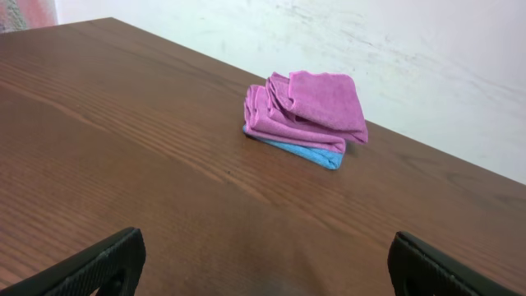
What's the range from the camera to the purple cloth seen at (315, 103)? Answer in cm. 37.8 cm.
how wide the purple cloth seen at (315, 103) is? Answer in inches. 5.6 in.
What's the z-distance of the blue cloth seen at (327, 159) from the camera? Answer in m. 0.401 m.
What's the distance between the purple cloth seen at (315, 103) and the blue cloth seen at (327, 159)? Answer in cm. 8.6 cm.
